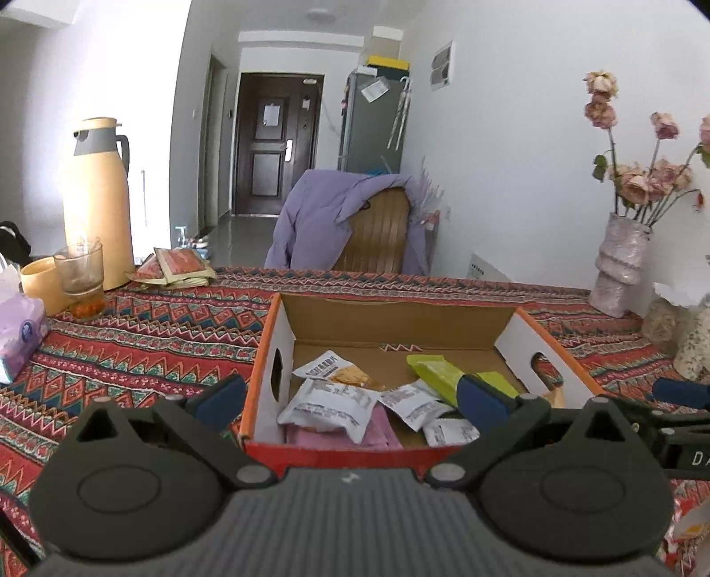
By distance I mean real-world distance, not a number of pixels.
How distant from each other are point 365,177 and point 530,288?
0.729 metres

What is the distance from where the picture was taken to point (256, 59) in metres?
3.575

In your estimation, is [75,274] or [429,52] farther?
[429,52]

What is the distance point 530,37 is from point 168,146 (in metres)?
2.514

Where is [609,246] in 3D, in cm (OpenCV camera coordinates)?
(60.7, -11.7, 60.3)

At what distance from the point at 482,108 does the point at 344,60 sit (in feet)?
10.875

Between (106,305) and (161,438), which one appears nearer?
(161,438)

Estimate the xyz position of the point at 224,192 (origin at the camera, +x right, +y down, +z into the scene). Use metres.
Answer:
(-1.706, -1.381, 4.057)

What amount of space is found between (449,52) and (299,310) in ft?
7.384

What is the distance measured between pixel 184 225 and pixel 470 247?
249.6cm

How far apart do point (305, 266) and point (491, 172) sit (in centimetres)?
100.2

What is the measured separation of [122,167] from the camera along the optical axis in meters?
0.460

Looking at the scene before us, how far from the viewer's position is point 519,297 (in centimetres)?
65.6

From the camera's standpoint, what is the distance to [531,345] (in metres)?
0.378

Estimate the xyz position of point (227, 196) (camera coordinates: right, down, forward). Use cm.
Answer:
(-172.1, -137.8, 423.5)

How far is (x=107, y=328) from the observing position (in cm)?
37.4

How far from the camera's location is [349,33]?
3.228m

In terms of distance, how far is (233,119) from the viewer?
3.852m

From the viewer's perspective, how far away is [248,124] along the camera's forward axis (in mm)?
4025

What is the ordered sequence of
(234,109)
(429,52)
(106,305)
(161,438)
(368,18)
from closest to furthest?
(161,438)
(106,305)
(429,52)
(368,18)
(234,109)

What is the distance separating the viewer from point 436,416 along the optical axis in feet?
0.978

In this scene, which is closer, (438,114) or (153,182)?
(438,114)

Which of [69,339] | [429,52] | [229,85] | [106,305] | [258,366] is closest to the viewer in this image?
[258,366]
